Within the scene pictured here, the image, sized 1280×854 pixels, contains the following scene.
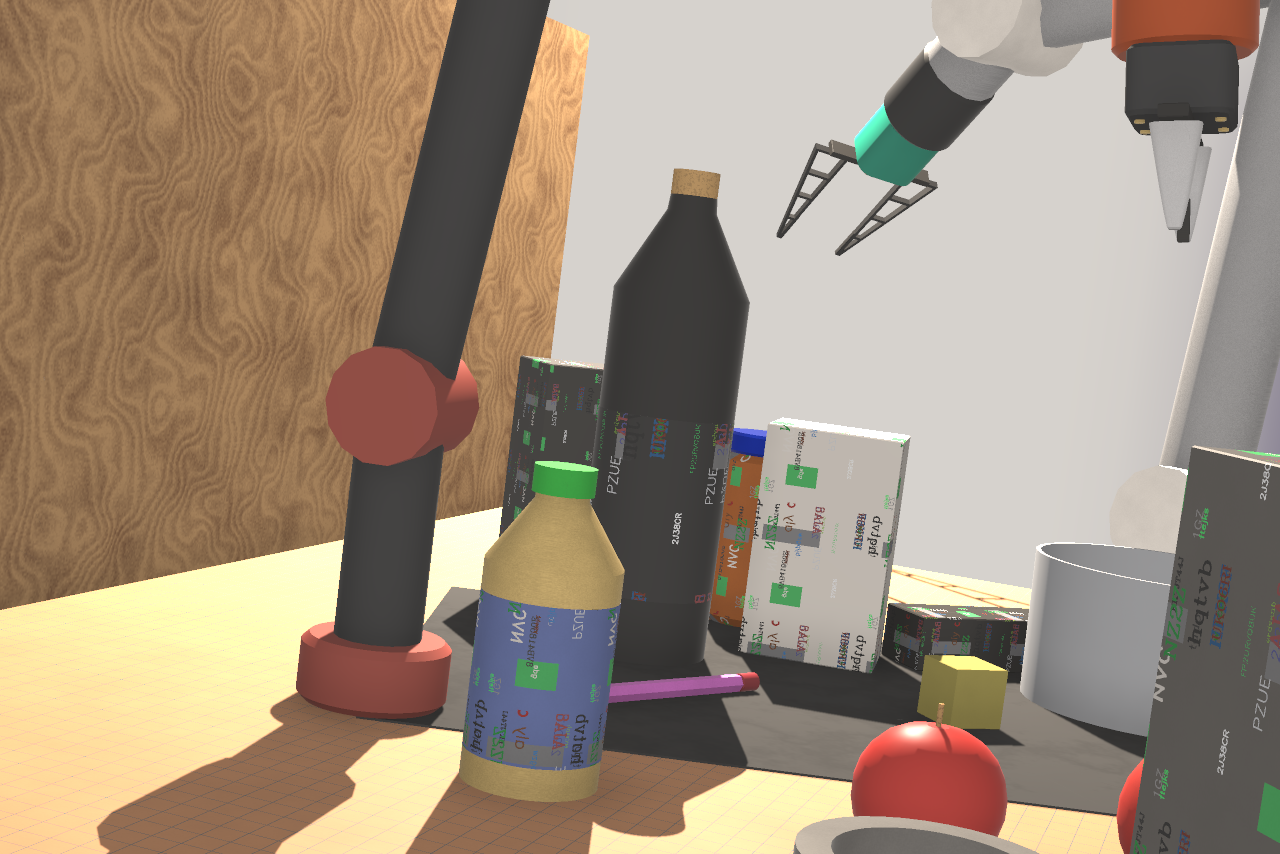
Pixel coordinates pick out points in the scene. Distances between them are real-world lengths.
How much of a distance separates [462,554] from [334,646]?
0.536 metres

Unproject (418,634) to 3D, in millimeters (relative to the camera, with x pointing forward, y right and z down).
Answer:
(970, -117, 110)

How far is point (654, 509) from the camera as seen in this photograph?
114.3cm

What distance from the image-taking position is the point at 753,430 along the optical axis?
4.394 ft

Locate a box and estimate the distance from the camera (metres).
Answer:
(824, 544), 1.210 metres

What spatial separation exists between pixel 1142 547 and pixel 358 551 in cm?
71.1

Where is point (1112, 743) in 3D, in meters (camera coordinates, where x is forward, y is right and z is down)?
(1.097, 0.282, 0.189)

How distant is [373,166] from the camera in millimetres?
1436

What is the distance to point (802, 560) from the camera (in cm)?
121.4

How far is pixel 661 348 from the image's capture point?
113.5 cm

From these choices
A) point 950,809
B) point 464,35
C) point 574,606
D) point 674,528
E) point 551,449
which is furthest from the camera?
point 551,449

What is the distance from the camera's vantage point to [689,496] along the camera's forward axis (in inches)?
45.15

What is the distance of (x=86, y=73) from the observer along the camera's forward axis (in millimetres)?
1088

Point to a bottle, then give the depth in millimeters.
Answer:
(670,423), 1138 millimeters

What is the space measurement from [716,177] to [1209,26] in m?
0.388

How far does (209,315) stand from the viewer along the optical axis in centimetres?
125.0

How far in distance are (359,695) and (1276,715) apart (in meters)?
0.467

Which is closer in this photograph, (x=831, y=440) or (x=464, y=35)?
(x=464, y=35)

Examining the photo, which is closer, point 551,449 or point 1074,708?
point 1074,708
